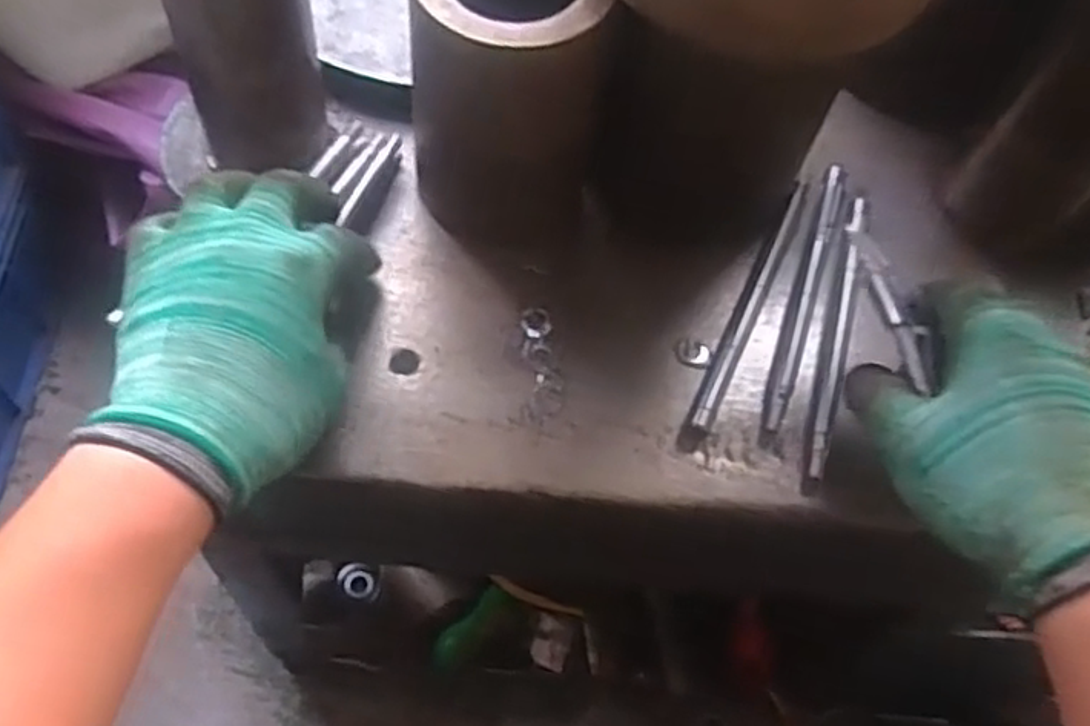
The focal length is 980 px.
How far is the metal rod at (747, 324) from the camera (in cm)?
49.3
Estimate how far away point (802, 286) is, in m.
0.491
